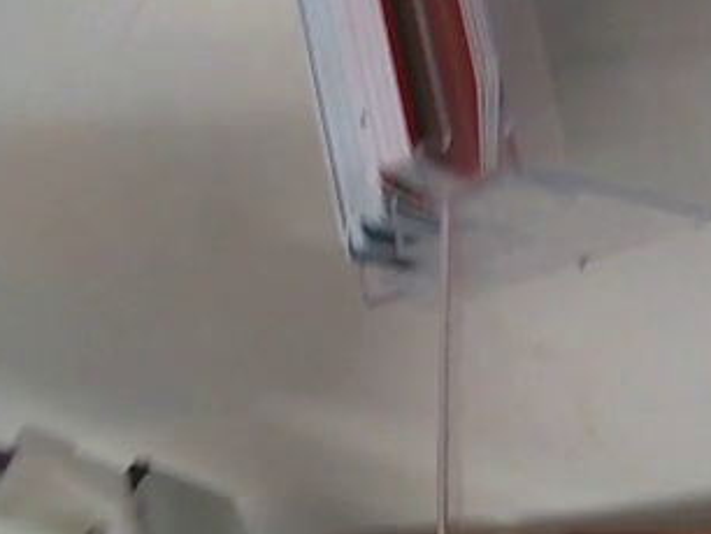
- pixel (140,112) range from camera (millimeters): 395
- pixel (156,121) vs pixel (410,254) farther: pixel (156,121)
- distance from camera to pixel (59,98) (millimeters): 437
- pixel (91,131) range from camera (millimeters): 420
